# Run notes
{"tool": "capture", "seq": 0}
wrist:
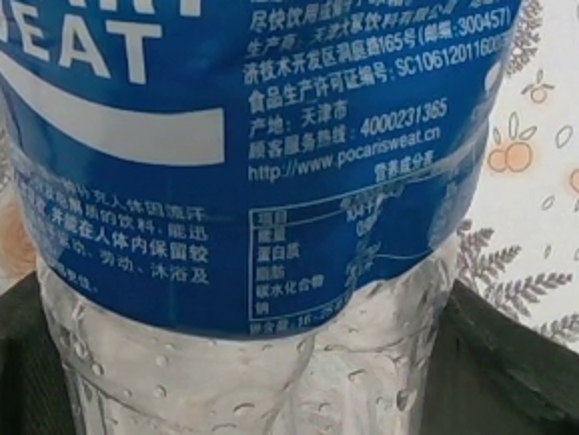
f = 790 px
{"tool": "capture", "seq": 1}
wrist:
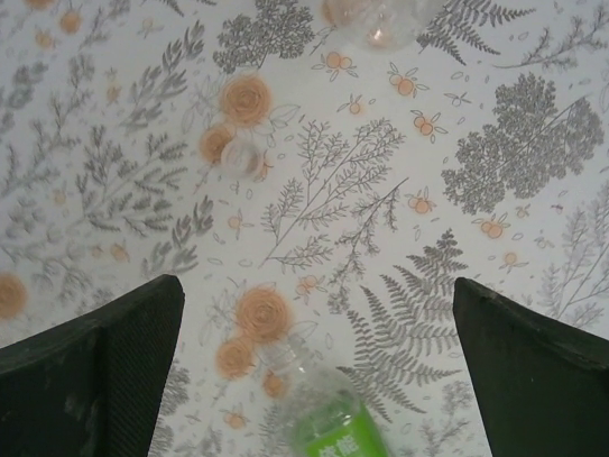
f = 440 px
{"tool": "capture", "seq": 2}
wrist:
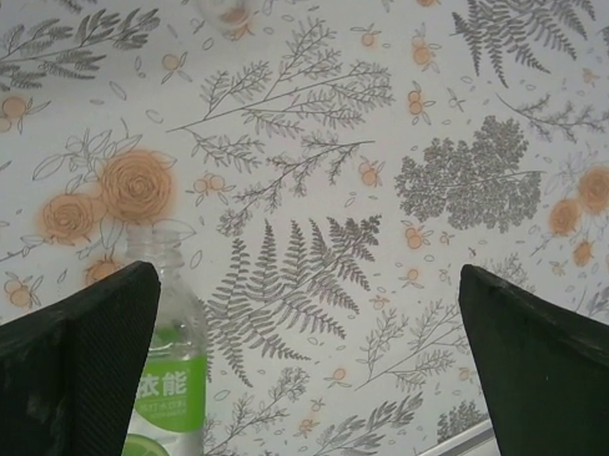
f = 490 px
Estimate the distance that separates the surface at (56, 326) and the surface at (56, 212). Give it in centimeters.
Approx. 20.8 cm.
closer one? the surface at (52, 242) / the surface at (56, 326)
The surface at (56, 326).
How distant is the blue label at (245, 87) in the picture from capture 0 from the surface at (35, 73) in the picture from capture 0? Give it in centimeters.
Approx. 2.1 cm.
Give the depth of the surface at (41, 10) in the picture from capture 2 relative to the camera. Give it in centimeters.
Approx. 26.4 cm.
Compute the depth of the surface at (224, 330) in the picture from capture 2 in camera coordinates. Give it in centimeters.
Approx. 31.9 cm.
